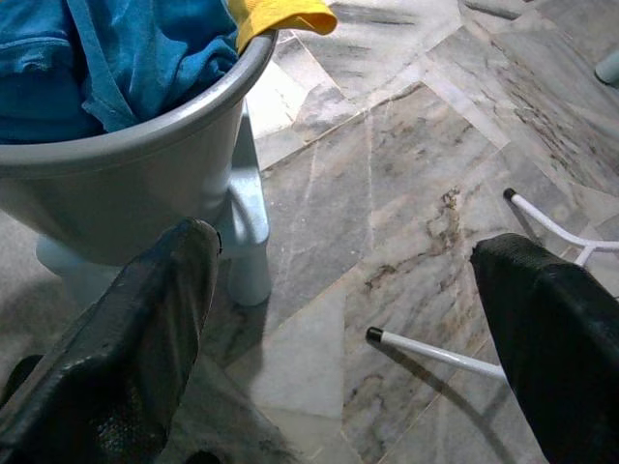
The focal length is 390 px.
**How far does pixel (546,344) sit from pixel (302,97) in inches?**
about 40.8 inches

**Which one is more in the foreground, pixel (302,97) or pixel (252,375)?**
pixel (252,375)

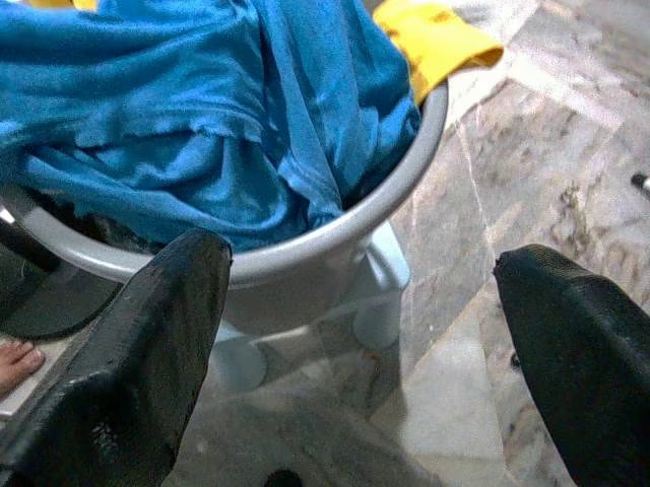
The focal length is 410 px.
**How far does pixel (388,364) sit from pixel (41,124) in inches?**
about 27.4 inches

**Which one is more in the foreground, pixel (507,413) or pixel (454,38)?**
pixel (454,38)

